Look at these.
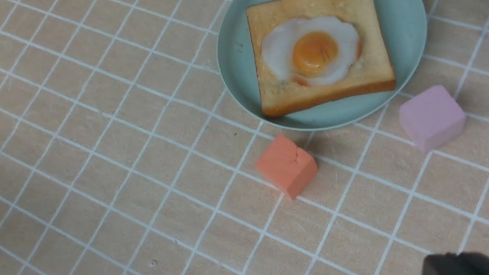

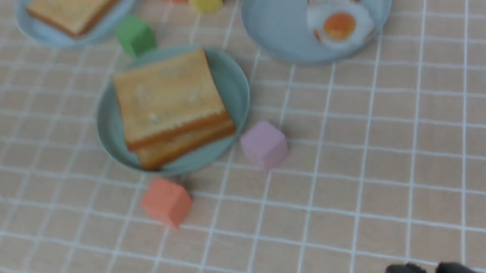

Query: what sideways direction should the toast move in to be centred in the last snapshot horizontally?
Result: right
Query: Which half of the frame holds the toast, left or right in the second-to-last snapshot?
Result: right
